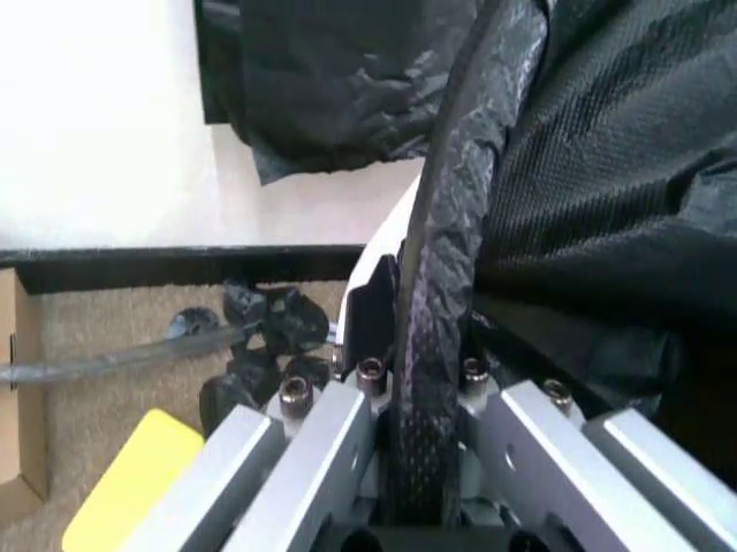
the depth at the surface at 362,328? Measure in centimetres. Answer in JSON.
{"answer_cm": 11.7}
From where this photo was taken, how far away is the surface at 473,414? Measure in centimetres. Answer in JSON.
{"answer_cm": 8.8}
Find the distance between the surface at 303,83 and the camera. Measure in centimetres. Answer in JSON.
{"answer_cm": 30.1}
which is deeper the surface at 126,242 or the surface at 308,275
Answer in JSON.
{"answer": "surface at 308,275"}
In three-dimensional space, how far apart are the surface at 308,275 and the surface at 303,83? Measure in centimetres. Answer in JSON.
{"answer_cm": 27.8}
